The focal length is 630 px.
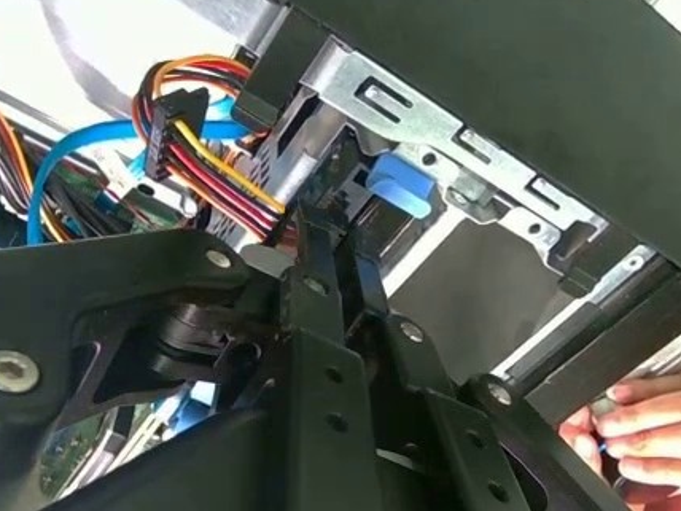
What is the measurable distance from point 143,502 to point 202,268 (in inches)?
2.01

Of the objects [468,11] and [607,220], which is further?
[607,220]

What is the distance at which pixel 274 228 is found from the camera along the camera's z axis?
16.0cm

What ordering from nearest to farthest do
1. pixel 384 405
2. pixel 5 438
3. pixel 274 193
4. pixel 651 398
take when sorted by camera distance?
pixel 5 438, pixel 384 405, pixel 274 193, pixel 651 398

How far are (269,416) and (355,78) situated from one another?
74 mm

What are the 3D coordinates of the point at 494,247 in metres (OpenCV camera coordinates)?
(0.057, -0.003, 0.244)

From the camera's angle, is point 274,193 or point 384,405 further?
point 274,193

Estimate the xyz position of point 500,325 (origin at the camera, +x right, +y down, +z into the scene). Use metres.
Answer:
(0.050, 0.022, 0.205)

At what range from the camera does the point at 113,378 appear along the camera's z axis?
0.354 feet

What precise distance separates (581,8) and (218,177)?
86mm

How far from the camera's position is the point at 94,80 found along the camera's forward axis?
29.3 centimetres

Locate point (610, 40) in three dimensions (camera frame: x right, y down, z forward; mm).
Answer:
(51, -41, 127)

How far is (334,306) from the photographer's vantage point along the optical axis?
0.403 feet

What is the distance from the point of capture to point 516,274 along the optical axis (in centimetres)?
22.0

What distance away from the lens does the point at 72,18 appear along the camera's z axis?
0.277m

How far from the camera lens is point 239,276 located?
11.6 cm

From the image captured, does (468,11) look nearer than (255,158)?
Yes

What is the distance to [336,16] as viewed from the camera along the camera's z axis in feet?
0.390

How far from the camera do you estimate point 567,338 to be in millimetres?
178

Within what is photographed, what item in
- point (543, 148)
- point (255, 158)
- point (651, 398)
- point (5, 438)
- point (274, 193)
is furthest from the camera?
point (651, 398)

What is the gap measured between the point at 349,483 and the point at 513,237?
0.577 ft

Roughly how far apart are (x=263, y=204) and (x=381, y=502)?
0.097m

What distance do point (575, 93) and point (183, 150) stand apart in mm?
88
